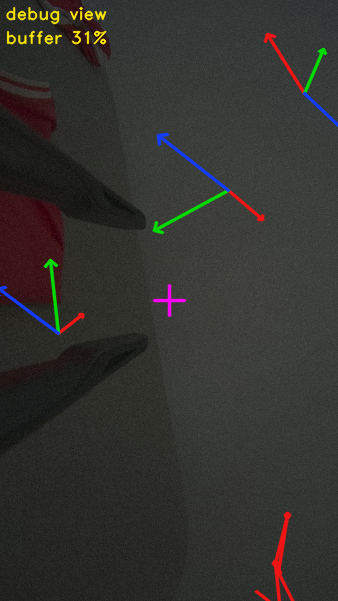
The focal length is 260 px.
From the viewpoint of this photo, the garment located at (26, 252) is 204 millimeters away.
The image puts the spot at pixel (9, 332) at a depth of 205 millimeters.
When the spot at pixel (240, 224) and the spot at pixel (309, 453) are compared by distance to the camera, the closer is the spot at pixel (309, 453).
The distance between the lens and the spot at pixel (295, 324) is 539 millimeters.
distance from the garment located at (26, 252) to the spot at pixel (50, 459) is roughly 174 millimeters
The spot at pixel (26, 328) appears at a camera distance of 218 millimeters.
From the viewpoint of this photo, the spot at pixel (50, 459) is 213 millimeters away.
